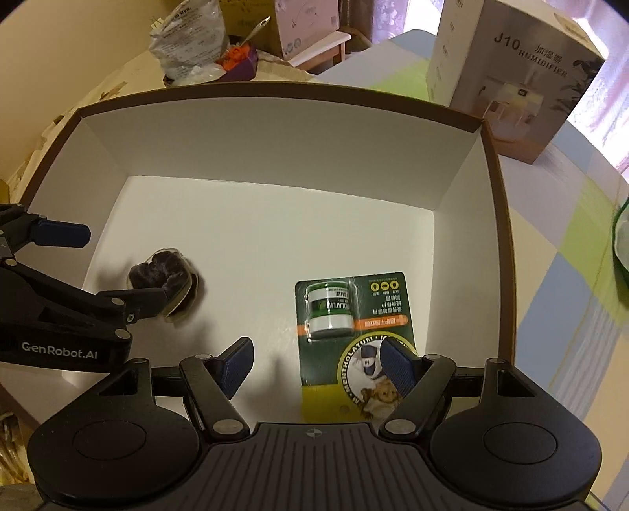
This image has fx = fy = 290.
point (98, 366) to the white humidifier carton at (511, 87) dist ... 0.348 meters
point (153, 156) depth value ... 0.243 meters
depth at the white humidifier carton at (511, 87) ... 0.182 meters
point (98, 366) range from camera ... 0.087 meters
far object point (381, 128) vs point (260, 152) ... point (260, 152)
